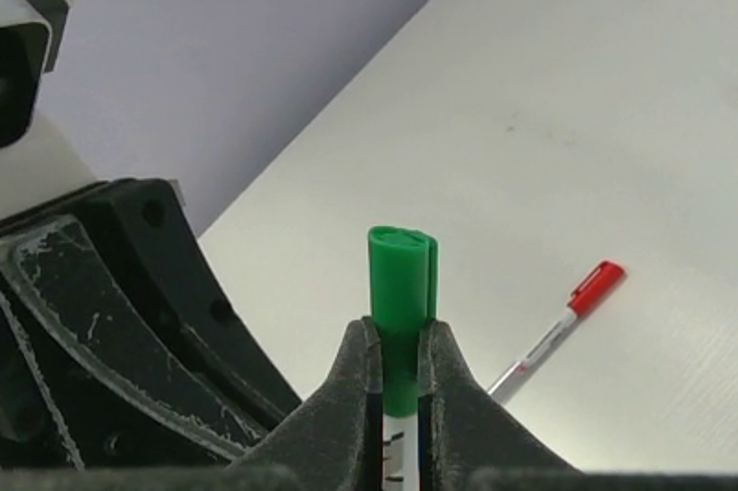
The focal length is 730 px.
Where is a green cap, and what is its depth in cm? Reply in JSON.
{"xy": [402, 254], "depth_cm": 13.1}
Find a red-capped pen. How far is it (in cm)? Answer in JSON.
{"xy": [593, 287], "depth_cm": 45.7}
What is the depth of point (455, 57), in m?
0.68
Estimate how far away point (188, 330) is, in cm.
18.8
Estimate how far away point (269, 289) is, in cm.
63.9
